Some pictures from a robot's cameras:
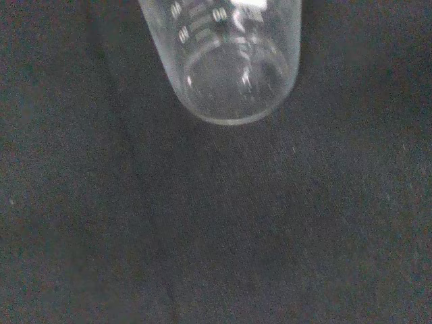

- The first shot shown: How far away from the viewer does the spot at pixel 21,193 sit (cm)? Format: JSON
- {"answer_cm": 15.9}
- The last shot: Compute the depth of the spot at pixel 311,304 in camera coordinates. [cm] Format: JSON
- {"answer_cm": 12.2}
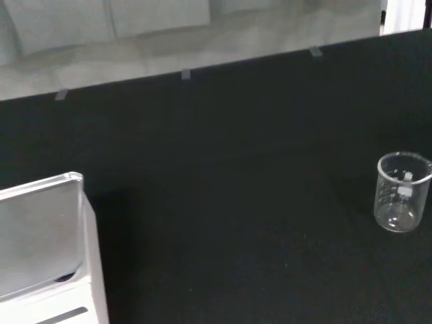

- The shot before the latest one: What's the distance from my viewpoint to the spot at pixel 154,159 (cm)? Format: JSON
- {"answer_cm": 15.8}
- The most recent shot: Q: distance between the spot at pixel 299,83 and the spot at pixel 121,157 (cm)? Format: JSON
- {"answer_cm": 35.0}
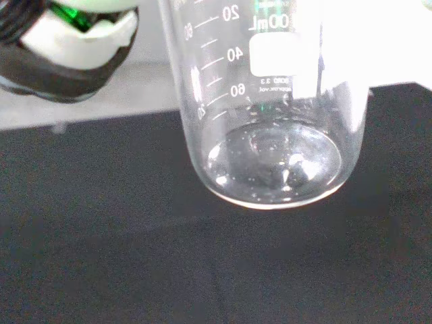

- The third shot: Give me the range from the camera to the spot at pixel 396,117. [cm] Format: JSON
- {"answer_cm": 69.5}
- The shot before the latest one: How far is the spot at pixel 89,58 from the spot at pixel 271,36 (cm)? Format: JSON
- {"answer_cm": 51.7}
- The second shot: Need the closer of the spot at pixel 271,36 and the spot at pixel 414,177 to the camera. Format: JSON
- {"answer": "spot at pixel 414,177"}
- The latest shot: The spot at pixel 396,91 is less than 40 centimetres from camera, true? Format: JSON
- {"answer": false}
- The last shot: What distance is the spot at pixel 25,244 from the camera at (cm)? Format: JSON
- {"answer_cm": 45.2}
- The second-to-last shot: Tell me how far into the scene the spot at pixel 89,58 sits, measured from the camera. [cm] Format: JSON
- {"answer_cm": 114.8}
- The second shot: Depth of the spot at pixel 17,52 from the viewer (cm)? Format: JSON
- {"answer_cm": 106.3}
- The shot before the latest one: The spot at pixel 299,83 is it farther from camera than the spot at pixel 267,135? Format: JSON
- {"answer": true}
